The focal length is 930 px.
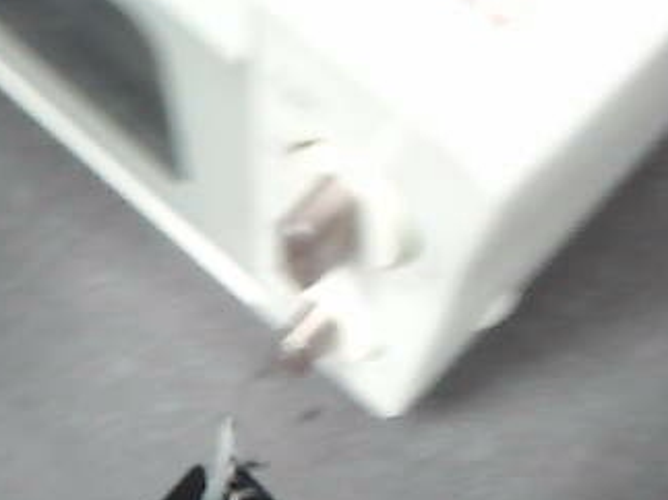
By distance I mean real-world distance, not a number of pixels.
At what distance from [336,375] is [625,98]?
6.63 inches

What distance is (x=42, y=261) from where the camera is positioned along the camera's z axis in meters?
0.369

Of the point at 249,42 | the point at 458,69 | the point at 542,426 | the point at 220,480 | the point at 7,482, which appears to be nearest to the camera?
the point at 220,480

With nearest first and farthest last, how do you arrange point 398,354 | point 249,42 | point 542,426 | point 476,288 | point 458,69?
1. point 458,69
2. point 249,42
3. point 476,288
4. point 398,354
5. point 542,426

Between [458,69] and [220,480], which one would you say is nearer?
[220,480]

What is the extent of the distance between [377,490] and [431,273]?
15.4cm

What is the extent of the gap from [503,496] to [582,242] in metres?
0.108

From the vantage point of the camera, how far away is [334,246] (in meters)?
0.212

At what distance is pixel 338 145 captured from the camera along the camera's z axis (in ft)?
0.660

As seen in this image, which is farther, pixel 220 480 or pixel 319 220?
pixel 319 220

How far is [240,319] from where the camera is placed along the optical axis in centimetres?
36.5

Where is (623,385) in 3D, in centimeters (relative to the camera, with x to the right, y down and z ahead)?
(10.8, 5.1, 36.4)

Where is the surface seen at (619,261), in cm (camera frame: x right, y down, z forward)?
(11.1, 0.5, 38.4)

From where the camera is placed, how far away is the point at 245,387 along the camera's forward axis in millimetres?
355

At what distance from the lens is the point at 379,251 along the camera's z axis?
21.9 cm

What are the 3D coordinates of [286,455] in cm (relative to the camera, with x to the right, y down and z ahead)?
(-1.7, 7.7, 34.5)

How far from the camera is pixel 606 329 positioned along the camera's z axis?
373 mm

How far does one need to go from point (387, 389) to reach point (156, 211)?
115mm

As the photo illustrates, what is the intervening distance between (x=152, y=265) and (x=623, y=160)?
7.25 inches

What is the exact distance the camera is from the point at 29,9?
0.286m

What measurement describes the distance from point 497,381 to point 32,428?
0.178 meters

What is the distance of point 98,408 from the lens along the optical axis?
1.137 ft

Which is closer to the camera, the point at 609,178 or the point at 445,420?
the point at 609,178
